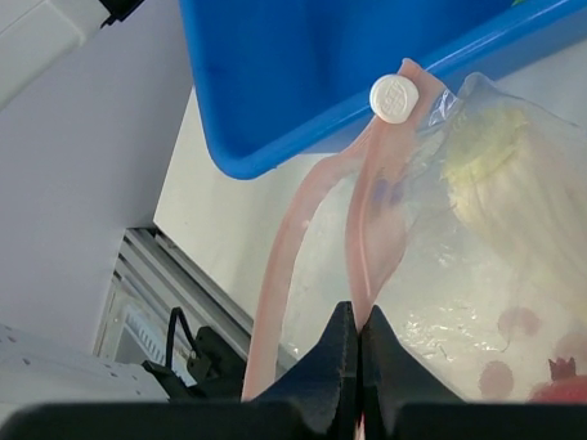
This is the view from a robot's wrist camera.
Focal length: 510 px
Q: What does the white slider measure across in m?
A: 0.015m
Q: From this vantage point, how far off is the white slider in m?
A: 0.172m
